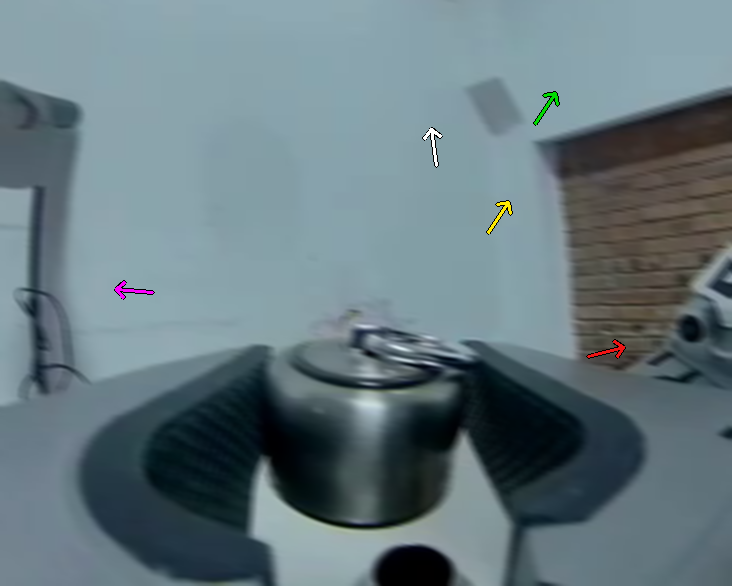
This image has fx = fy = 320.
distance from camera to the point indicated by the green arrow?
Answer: approximately 933 mm
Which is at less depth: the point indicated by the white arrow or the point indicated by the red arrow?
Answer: the point indicated by the white arrow
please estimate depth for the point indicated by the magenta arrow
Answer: approximately 445 mm
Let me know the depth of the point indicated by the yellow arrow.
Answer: approximately 1131 mm
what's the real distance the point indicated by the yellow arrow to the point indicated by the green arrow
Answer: approximately 462 mm
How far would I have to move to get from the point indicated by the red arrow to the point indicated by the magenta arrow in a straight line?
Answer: approximately 1517 mm
